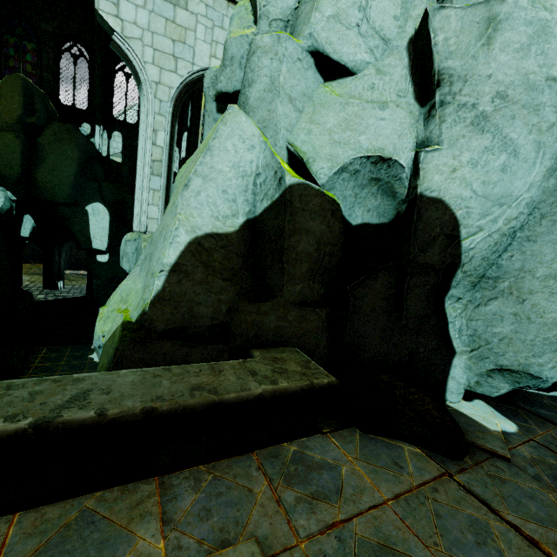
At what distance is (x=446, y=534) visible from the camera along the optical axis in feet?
7.59

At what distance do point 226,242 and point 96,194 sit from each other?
62.7 feet

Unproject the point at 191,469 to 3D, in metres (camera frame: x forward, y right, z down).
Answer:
(2.58, -0.80, 1.77)

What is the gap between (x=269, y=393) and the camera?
8.96 feet

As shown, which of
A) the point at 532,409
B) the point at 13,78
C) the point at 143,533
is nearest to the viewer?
the point at 143,533

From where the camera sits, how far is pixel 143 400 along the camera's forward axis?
7.57ft

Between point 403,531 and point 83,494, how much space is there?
2605mm

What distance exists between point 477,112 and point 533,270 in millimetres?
2217

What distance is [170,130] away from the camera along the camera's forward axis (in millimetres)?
8133

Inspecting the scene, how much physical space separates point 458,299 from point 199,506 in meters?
4.28

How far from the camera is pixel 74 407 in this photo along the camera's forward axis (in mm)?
2113

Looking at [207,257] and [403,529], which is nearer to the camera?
[403,529]

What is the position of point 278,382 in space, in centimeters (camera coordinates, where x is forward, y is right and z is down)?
(291, 0, 109)

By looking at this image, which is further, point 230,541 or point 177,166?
point 177,166

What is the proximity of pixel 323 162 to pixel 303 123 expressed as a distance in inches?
28.8

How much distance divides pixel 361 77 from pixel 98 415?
5.24 m

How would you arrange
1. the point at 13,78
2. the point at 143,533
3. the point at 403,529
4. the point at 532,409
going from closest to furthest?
the point at 143,533
the point at 403,529
the point at 532,409
the point at 13,78

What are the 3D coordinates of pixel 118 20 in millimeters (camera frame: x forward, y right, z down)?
(7164, -4108, -6638)

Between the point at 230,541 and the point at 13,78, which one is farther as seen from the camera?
the point at 13,78

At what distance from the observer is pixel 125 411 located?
7.09 feet

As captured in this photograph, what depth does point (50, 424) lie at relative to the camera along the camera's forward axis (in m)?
1.93

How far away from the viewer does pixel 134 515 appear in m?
2.09

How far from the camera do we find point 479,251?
386 cm
